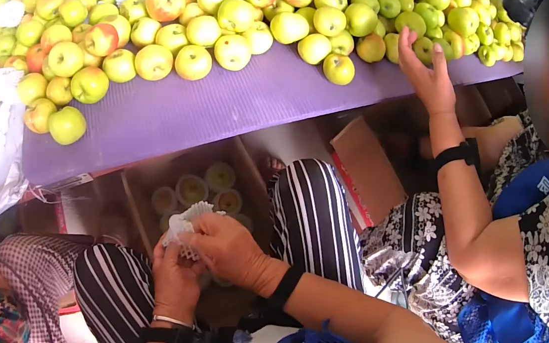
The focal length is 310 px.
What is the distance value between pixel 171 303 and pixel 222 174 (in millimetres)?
508

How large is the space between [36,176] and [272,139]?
0.696m

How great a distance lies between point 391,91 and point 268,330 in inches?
19.43

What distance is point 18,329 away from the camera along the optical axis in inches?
9.83

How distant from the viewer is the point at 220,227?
39.6 cm

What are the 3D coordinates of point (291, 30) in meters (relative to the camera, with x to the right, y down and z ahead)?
(0.043, -0.252, 0.515)

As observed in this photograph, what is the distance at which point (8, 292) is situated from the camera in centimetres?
28.1

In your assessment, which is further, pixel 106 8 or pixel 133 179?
pixel 133 179

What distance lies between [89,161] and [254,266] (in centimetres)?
30.5

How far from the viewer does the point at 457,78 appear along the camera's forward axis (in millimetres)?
631

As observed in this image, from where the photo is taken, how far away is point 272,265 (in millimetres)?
399

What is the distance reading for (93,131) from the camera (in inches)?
17.95

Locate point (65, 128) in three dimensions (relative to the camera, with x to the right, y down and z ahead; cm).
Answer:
(-33.0, -7.7, 40.6)

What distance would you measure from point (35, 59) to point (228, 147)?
0.526 m

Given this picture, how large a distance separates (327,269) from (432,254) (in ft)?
0.600

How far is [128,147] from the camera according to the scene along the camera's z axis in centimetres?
45.1

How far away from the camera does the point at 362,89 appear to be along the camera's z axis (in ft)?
1.833

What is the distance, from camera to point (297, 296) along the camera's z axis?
0.380 meters

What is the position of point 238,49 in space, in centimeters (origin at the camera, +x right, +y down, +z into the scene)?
(-5.3, -20.8, 49.3)
